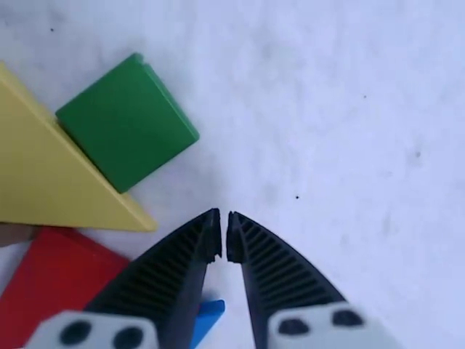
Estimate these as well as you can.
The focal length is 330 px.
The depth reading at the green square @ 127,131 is four inches.
